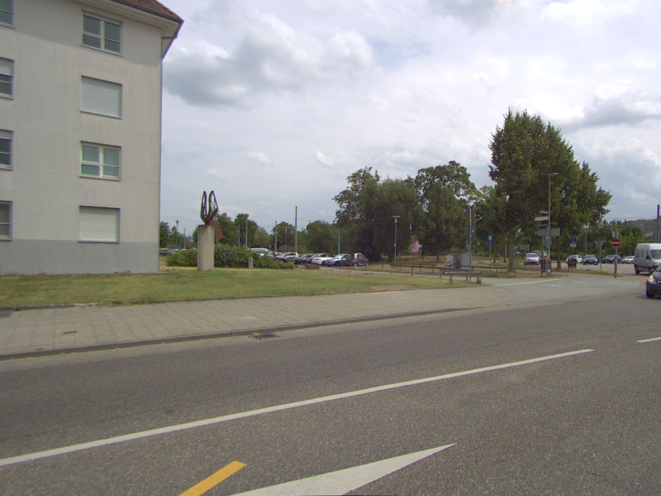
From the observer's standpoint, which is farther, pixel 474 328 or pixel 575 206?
pixel 575 206

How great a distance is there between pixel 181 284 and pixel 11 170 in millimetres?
8740

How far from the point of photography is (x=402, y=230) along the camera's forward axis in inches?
1987

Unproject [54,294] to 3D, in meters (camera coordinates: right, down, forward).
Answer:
(-7.47, 1.20, 11.50)

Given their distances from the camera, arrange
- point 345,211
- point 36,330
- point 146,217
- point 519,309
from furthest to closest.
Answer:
point 345,211 > point 146,217 > point 519,309 > point 36,330

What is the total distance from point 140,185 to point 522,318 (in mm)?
17254

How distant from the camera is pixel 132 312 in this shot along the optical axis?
9.62 meters

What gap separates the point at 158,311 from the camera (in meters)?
9.88

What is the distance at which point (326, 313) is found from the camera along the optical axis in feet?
33.0

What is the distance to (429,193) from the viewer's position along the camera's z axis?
49507 millimetres

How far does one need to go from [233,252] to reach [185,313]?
22299mm

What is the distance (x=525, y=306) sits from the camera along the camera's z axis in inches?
464

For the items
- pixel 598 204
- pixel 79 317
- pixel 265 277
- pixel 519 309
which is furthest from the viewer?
pixel 598 204

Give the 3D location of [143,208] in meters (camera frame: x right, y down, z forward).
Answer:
(-8.68, -1.77, 19.56)

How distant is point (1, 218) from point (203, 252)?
8.62 meters

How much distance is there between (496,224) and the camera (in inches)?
1177

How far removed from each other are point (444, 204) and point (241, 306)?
4157cm

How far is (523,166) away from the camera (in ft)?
91.6

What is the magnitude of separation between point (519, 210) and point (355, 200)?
33.6 metres

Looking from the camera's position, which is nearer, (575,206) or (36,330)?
(36,330)

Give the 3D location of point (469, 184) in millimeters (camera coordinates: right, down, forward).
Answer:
(19905, -8673, 57111)

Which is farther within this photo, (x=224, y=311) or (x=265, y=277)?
(x=265, y=277)

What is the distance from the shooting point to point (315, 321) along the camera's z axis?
362 inches
